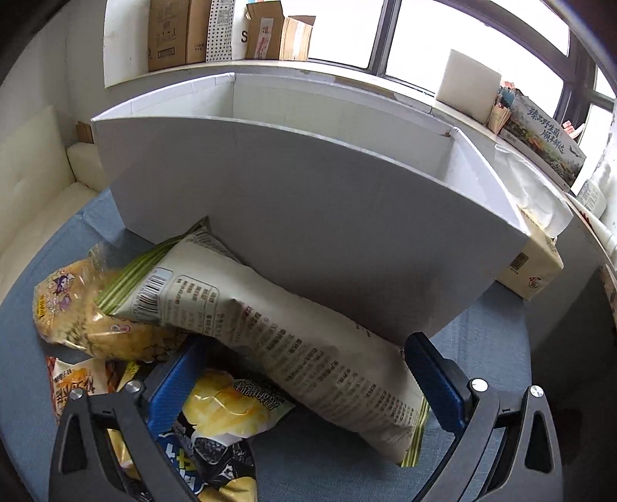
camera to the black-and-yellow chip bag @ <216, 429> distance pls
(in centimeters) ~8.1cm.
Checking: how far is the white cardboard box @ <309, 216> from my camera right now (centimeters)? ~9.8cm.
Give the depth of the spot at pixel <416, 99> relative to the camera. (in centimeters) ~23.2cm.
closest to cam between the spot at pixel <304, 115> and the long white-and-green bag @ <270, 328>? The long white-and-green bag @ <270, 328>.
